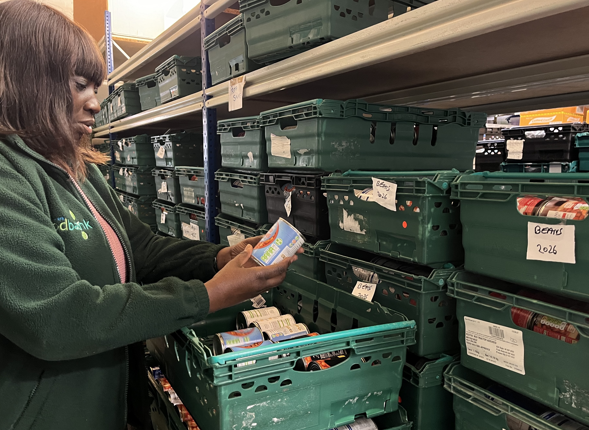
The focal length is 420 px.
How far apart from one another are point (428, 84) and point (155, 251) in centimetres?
117

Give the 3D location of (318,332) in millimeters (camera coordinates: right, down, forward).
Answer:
(73, 356, 1274)

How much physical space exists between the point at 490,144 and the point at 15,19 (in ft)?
7.52

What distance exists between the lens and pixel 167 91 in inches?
95.3

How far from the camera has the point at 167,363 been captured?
1.13 metres

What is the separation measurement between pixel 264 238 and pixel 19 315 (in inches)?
21.1

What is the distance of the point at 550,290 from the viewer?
79cm

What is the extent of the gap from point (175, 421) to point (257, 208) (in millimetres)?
857

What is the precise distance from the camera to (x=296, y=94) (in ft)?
5.97

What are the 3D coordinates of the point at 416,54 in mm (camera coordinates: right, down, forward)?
(336, -441, 1177)

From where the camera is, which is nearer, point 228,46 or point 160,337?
point 160,337

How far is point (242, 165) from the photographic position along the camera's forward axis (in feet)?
5.79

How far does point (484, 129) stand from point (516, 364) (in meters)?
2.61

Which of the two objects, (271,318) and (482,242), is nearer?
(482,242)

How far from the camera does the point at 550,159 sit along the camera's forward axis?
1.89 meters

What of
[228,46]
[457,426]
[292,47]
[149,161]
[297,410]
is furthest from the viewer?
[149,161]

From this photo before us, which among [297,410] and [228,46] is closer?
[297,410]

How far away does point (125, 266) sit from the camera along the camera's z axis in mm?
1011

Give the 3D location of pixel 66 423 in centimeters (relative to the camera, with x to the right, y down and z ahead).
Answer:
(-46, 42, 85)

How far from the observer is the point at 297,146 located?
1.37 m

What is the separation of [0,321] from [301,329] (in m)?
0.67

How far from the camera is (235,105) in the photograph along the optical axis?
5.24 ft

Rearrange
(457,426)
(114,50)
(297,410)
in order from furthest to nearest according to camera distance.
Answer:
(114,50), (457,426), (297,410)
